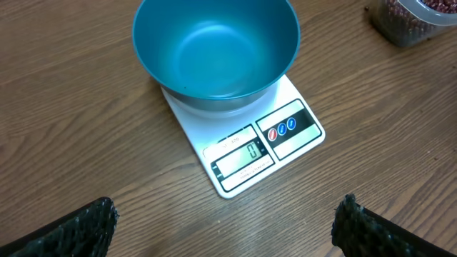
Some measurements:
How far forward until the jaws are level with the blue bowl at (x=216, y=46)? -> 24.1 centimetres
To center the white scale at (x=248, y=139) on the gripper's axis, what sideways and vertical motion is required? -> Right: 2.2 centimetres, then down: 6.0 centimetres
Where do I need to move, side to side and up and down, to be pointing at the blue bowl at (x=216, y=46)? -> Left: 1.6 centimetres, then up: 3.7 centimetres
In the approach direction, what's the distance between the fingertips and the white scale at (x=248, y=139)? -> 17.1 centimetres
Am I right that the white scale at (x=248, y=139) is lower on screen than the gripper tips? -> No
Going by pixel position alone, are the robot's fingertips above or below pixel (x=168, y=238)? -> Above
